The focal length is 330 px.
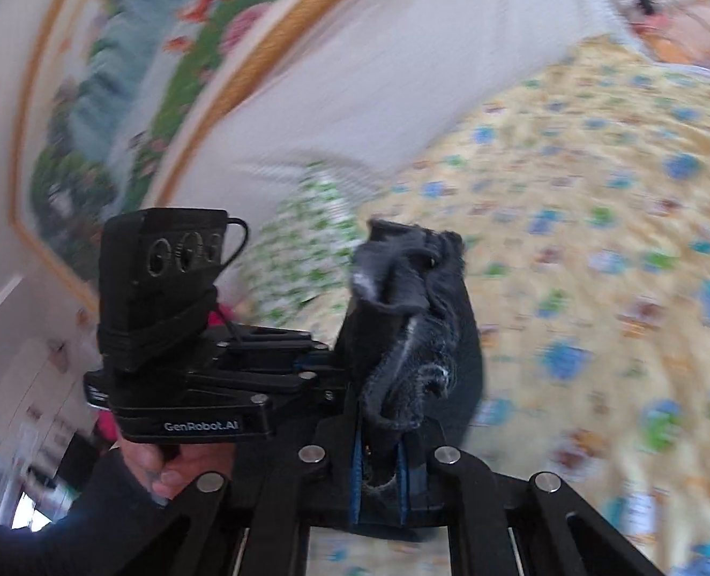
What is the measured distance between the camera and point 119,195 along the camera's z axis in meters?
0.970

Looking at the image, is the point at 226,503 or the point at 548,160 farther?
the point at 548,160

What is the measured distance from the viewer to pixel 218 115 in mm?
755

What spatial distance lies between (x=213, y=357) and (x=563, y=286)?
0.813ft

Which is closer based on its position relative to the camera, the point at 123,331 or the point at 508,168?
the point at 123,331

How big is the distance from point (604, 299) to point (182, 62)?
104.5 centimetres

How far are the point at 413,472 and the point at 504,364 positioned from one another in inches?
6.81

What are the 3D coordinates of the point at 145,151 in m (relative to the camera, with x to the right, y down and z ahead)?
(-0.690, -0.454, 0.855)

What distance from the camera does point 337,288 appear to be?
59.6cm

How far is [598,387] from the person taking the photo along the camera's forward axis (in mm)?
143

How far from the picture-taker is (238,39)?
62.8cm

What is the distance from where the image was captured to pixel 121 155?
869 millimetres

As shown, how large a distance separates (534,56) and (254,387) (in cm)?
64.5

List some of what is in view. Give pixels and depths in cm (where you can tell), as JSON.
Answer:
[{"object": "green-patterned cushion", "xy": [304, 231], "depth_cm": 61.8}, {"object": "pants", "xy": [411, 338]}]

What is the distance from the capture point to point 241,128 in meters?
0.617

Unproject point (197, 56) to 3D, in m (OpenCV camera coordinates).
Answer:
(-0.437, -0.635, 0.660)

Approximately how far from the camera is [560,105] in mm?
372

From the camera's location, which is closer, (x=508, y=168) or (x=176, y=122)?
(x=508, y=168)
